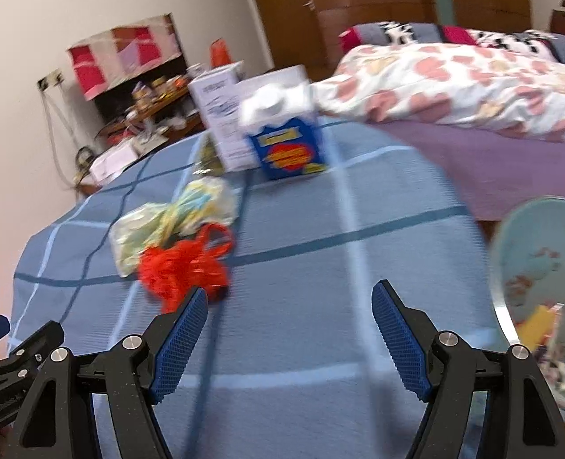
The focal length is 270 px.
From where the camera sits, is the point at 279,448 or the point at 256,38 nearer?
the point at 279,448

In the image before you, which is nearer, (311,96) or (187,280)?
(187,280)

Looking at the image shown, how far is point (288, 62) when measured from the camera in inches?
134.51

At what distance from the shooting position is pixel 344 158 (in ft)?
0.953

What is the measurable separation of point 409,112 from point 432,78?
12.2cm

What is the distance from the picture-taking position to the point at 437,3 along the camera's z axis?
5.646 ft

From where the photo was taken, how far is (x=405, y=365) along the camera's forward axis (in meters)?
0.076

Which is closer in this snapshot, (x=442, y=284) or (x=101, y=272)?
(x=442, y=284)

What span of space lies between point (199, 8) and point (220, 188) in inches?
113.70

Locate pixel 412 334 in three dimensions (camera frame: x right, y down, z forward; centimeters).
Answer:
(4.2, 3.4, 7.7)

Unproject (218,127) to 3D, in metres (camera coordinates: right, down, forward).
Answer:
(-0.076, -0.120, 0.304)

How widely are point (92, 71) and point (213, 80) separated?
1437 mm

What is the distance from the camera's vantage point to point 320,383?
0.136 metres

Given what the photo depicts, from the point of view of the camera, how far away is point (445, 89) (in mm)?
525

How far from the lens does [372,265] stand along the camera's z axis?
18.4cm

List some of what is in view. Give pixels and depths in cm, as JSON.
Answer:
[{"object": "bed", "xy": [513, 155], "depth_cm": 52.4}, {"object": "crumpled red plastic bag", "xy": [183, 271], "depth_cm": 18.9}]

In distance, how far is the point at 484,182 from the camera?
0.611m

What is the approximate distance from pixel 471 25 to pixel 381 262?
3505 millimetres
